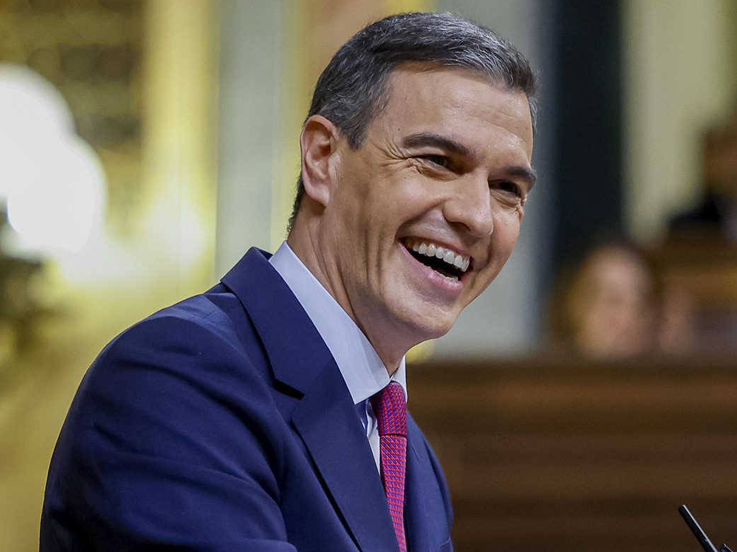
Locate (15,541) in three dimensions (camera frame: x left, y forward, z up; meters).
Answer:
(1.21, 8.10, -0.91)

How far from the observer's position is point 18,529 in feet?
26.5

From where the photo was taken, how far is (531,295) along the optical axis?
10.7 m

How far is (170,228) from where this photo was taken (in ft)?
26.9

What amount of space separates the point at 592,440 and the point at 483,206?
3.76 meters

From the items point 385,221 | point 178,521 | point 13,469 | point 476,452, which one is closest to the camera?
point 178,521

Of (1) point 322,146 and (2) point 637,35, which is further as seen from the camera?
(2) point 637,35

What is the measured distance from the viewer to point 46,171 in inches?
304

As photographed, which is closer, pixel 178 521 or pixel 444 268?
pixel 178 521

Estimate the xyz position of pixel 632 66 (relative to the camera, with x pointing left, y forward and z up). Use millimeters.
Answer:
(-1501, 13439, 1194)

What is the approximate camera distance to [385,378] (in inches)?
99.4

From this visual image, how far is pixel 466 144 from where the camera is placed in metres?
2.36

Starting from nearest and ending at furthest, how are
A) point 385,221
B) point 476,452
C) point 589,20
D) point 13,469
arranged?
point 385,221
point 476,452
point 13,469
point 589,20

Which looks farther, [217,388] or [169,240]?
[169,240]

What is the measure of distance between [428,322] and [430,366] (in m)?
3.82

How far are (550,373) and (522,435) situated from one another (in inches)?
7.1

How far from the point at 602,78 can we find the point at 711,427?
256 inches

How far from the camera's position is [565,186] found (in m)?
11.8

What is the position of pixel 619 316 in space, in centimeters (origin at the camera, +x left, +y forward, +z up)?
(-91, 853, -15)

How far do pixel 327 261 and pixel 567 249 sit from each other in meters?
9.12

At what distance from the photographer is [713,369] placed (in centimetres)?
613

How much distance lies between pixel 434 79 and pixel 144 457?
563mm

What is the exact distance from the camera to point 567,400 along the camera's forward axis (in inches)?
242
